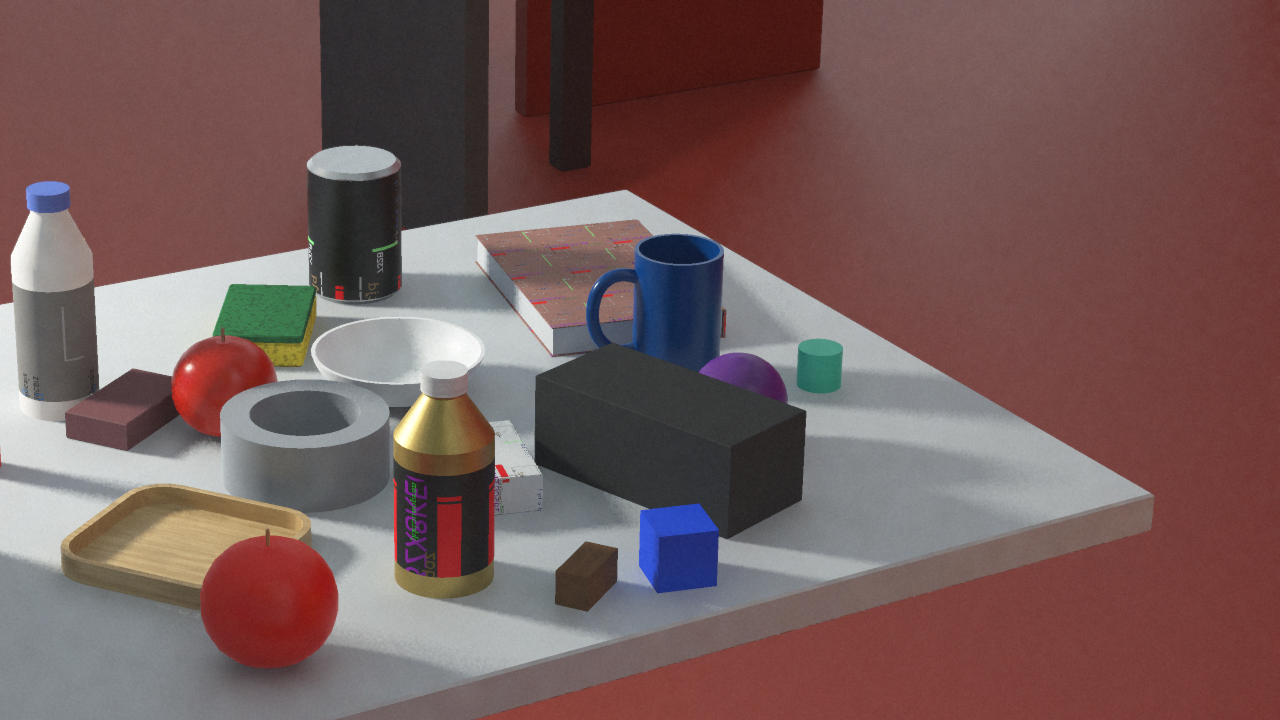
the box at pixel (123, 411) depth value:
2.07 m.
the sponge at pixel (271, 319) depth value:
2.22 m.
the spot at pixel (378, 705) depth value:
1.74 m.
the block at pixel (678, 548) depth value:
1.87 m.
the spot at pixel (426, 348) depth value:
2.20 m.
the spot at pixel (400, 233) depth value:
2.33 m.
